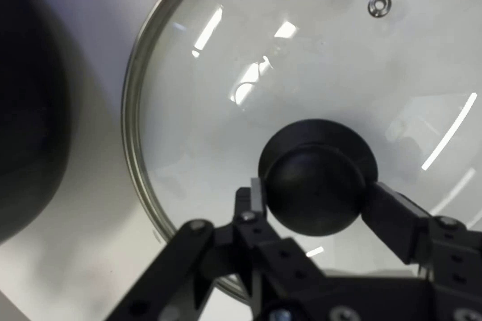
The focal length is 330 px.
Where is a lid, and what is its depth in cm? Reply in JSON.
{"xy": [325, 80], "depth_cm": 18.6}
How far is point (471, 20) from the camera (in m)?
0.16
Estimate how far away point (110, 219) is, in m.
0.26
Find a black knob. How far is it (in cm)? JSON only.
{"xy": [316, 196], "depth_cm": 15.8}
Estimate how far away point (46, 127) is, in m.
0.19
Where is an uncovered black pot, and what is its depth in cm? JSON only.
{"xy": [11, 133], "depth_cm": 16.7}
